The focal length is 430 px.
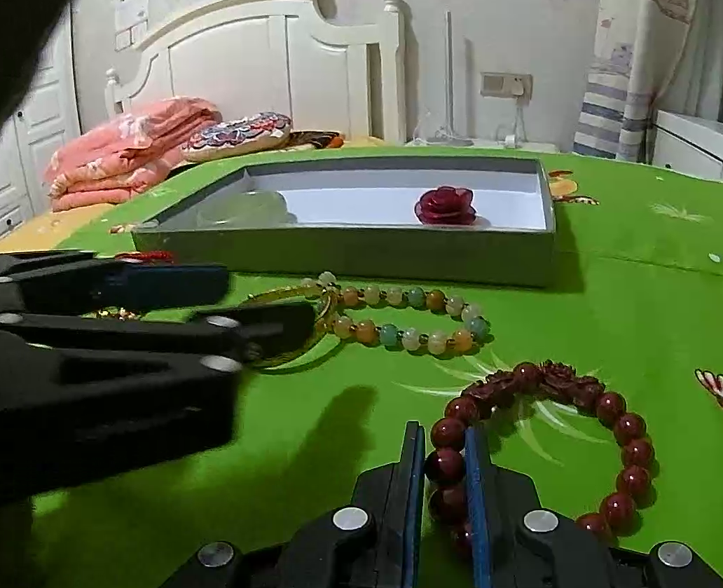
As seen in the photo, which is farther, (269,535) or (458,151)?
(458,151)

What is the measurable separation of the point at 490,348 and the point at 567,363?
0.112 feet

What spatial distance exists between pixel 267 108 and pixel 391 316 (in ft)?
5.399

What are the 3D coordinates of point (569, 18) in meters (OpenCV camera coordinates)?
(0.624, -0.936, 1.096)

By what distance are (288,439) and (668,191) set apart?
0.437 metres

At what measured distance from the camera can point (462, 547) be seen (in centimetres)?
10.0

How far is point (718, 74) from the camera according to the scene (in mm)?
638

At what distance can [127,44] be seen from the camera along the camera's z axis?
1.720m

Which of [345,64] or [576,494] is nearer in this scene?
[576,494]

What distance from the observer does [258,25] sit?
1.443 meters

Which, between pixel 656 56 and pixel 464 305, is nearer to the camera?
pixel 464 305

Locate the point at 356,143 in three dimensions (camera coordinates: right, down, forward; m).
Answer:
(-0.029, -0.515, 1.427)

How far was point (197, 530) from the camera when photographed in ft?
0.394

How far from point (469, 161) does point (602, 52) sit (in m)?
0.938

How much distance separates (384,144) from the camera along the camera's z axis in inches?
57.39

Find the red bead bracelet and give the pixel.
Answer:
(623,429)

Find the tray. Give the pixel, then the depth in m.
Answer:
(370, 251), 0.239 m

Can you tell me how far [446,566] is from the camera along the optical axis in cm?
10.0

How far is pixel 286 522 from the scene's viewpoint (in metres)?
0.121
